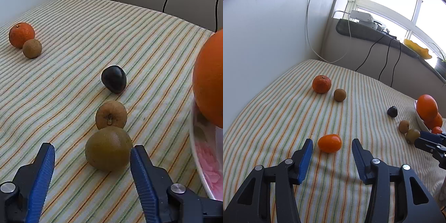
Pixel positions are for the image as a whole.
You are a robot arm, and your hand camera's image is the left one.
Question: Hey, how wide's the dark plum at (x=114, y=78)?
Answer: 26 mm

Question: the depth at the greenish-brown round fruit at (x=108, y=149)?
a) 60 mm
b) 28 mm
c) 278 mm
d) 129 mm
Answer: d) 129 mm

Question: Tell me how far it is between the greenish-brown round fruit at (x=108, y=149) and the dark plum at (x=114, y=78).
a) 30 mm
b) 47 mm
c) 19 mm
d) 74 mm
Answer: d) 74 mm

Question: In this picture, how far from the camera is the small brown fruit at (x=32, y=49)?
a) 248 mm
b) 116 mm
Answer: a) 248 mm

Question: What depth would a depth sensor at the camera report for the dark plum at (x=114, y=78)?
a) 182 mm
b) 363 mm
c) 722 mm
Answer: a) 182 mm

